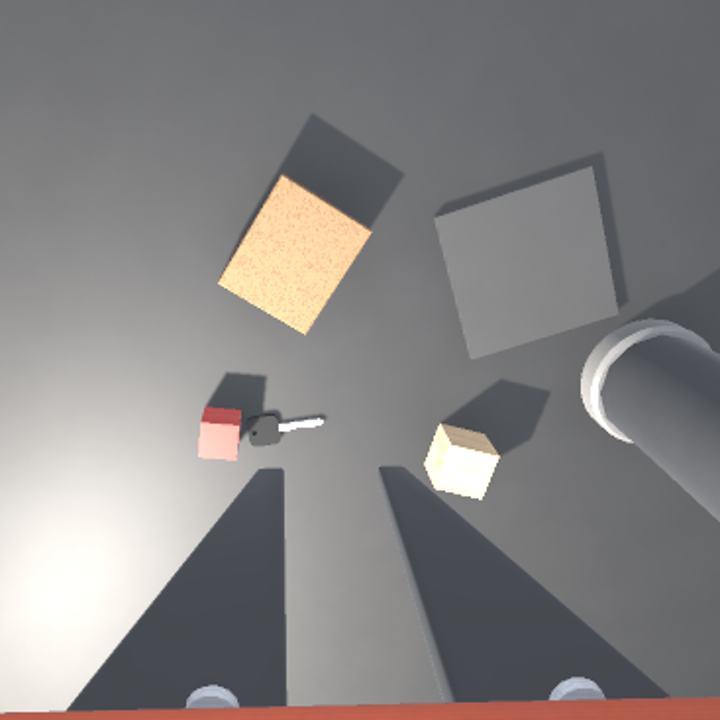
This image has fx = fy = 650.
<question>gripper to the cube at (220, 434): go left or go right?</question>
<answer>left</answer>
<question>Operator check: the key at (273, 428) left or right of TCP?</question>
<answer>left</answer>
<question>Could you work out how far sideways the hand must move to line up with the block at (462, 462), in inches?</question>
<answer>right 4.6 in</answer>
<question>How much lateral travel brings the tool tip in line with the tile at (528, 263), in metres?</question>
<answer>right 0.158 m</answer>
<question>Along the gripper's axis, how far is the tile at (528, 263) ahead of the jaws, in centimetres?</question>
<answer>31.0 cm</answer>
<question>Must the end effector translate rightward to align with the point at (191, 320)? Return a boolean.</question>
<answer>false</answer>
